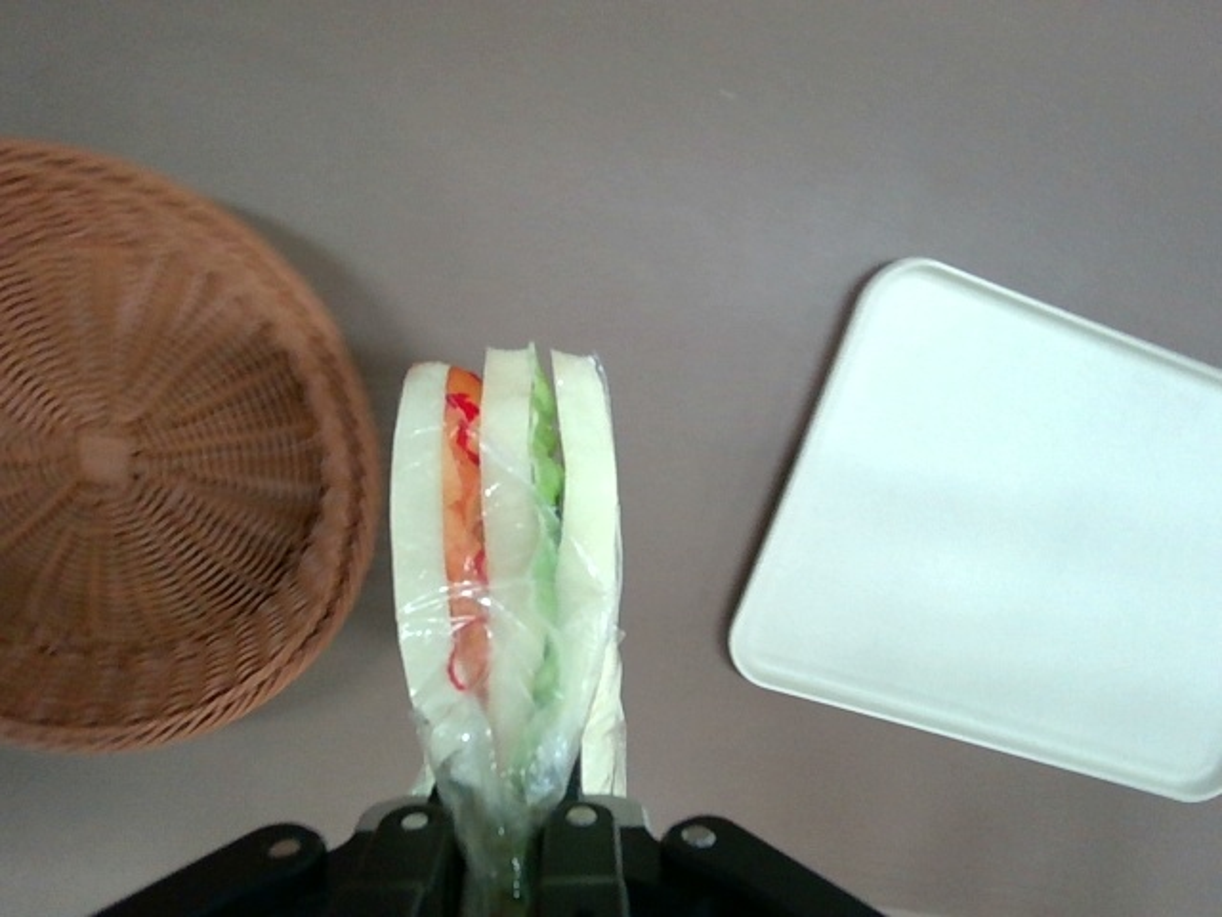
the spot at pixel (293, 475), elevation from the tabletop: 1.6 centimeters.
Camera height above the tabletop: 41.1 centimeters.
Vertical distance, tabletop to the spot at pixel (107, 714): 4.6 centimeters.
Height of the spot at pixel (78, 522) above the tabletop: 1.5 centimeters.
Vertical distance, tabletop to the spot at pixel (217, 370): 1.6 centimeters.
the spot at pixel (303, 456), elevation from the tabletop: 1.5 centimeters.
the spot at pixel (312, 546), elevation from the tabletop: 2.8 centimeters.
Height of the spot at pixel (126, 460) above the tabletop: 1.6 centimeters.
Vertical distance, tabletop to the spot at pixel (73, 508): 1.5 centimeters.
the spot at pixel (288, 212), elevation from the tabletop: 0.0 centimeters.
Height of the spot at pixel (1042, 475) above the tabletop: 0.0 centimeters.
